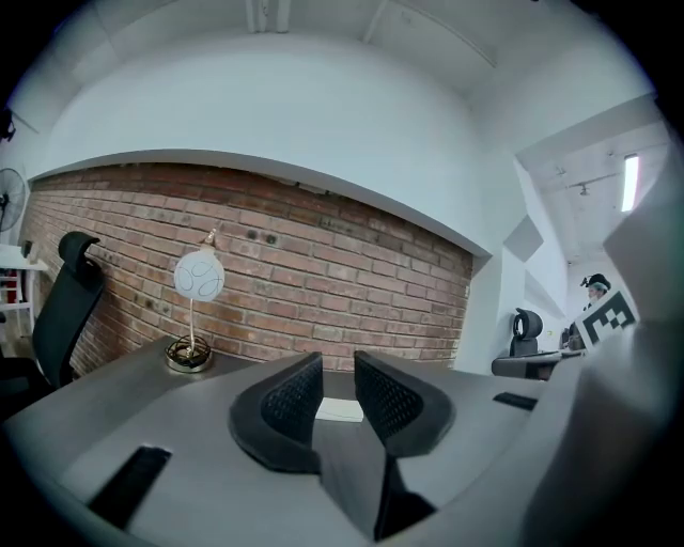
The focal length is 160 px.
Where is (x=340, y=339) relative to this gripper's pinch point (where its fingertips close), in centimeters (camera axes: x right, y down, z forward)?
(-0.7, 19.4, 47.5)

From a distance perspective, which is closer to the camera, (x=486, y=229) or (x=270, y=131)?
(x=270, y=131)

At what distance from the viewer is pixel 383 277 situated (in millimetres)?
636

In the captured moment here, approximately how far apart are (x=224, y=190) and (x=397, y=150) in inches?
26.62

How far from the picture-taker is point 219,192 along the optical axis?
484 mm

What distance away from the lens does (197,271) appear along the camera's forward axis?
11.67 inches

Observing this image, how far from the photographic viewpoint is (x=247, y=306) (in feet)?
1.664

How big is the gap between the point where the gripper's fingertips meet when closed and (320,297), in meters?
0.469

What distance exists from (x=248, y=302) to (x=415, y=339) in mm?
710

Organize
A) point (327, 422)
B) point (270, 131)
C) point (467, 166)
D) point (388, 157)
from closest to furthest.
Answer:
point (327, 422)
point (270, 131)
point (388, 157)
point (467, 166)

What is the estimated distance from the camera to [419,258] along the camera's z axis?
68.5 cm

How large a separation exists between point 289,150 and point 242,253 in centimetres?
37.7

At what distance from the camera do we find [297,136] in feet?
1.392

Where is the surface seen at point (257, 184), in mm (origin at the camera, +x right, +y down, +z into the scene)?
(-312, -338, 520)

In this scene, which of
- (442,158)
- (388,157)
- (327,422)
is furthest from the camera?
(442,158)

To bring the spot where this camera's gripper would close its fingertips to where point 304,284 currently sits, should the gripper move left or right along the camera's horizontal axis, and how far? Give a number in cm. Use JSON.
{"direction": "left", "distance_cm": 13.5}

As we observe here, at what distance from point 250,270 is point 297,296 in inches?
7.36

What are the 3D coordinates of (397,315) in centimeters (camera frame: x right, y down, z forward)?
(24.0, 17.7, 64.8)

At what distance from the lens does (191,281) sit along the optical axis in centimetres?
28.8

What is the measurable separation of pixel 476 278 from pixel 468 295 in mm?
106

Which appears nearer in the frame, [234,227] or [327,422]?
[327,422]

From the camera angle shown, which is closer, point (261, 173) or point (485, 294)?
point (261, 173)

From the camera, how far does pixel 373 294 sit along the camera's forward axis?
2.043ft

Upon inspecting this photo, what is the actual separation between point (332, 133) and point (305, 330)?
711 mm

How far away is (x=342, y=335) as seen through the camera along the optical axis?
1.926ft

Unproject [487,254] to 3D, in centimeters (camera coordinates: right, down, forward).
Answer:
(79.1, -10.4, 68.1)

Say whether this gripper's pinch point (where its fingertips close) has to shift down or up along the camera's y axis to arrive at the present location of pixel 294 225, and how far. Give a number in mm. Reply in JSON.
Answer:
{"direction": "up", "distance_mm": 227}
